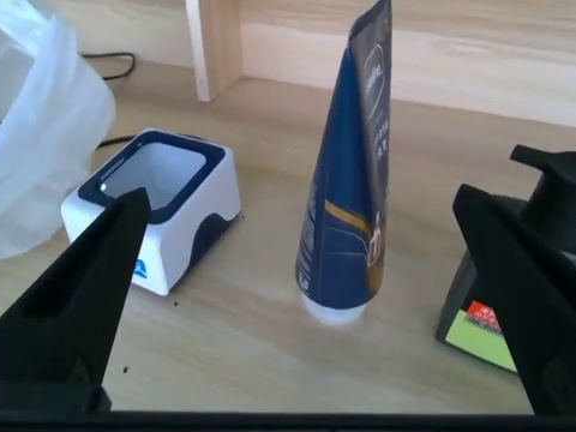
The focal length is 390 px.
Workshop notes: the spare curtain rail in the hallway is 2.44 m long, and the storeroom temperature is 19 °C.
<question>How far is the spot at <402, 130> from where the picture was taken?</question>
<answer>19.5 in</answer>
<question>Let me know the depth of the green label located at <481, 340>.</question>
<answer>9.6 in</answer>
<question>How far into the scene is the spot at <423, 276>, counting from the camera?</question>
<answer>12.0 in</answer>
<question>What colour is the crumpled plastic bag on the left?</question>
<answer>The plastic bag is white and slightly see-through.</answer>
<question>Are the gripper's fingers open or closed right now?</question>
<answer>They are open.</answer>
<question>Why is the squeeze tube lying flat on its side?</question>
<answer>The tube isn't lying on its side; it is standing upright on its cap.</answer>
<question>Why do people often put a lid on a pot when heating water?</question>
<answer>A lid keeps heat and steam in, so the water boils sooner.</answer>
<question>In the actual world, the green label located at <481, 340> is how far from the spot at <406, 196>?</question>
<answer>6.8 in</answer>
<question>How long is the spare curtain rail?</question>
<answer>2.44 m</answer>
